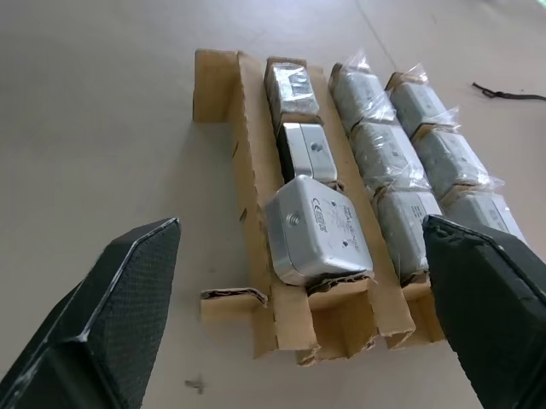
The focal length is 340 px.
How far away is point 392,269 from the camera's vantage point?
0.156 metres

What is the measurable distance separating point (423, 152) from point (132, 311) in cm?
19.4

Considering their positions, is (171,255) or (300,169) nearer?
(171,255)

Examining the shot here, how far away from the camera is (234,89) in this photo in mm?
215

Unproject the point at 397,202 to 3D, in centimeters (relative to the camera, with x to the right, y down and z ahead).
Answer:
(6.2, 0.0, 16.4)

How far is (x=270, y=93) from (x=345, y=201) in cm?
8.6

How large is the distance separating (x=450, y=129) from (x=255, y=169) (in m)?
0.130

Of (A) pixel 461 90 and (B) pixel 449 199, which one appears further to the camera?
(A) pixel 461 90

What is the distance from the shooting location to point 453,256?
0.080m

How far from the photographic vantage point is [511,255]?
67 millimetres

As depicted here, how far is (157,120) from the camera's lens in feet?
0.723

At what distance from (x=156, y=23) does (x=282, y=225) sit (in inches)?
8.87

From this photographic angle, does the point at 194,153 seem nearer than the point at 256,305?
No

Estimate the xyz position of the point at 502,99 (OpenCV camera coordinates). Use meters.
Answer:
(0.239, -0.106, 0.342)

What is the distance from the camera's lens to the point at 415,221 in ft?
0.516

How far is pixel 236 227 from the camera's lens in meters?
0.192

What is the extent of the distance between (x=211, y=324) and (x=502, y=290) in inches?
4.90

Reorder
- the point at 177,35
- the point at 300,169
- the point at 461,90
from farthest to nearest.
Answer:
the point at 461,90 > the point at 177,35 > the point at 300,169

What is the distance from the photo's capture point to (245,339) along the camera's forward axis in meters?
0.155

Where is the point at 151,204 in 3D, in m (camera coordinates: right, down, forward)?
(-0.065, 0.001, 0.185)

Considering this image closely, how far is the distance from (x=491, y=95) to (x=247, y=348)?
346 millimetres

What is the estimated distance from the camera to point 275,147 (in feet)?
0.606

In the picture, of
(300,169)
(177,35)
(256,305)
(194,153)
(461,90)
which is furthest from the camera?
(461,90)
